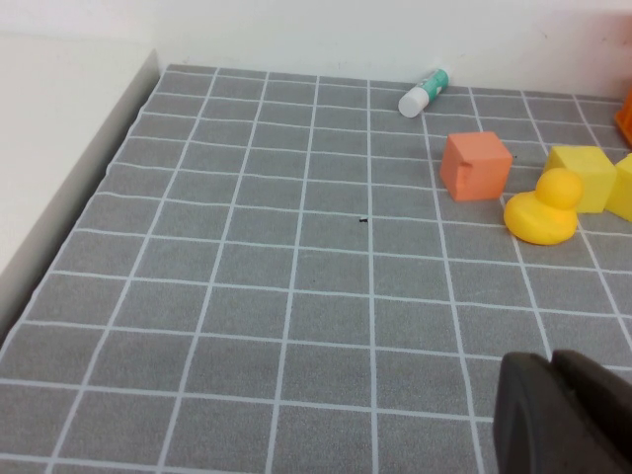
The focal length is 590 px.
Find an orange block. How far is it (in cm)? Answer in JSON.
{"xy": [477, 160], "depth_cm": 42.3}
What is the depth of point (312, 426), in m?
0.298
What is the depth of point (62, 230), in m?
0.420
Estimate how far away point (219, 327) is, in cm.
34.5
